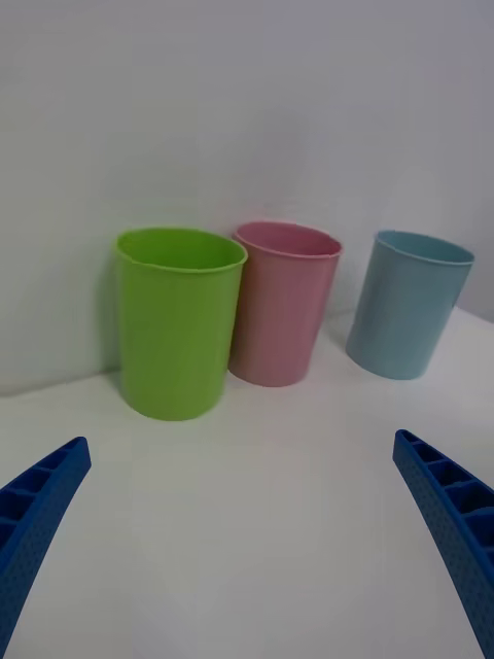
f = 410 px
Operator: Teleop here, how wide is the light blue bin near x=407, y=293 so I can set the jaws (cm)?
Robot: I'd put it at 14.4 cm.
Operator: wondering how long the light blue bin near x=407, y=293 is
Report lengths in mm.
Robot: 265 mm.
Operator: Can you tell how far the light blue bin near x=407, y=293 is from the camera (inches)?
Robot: Its depth is about 25.1 in.
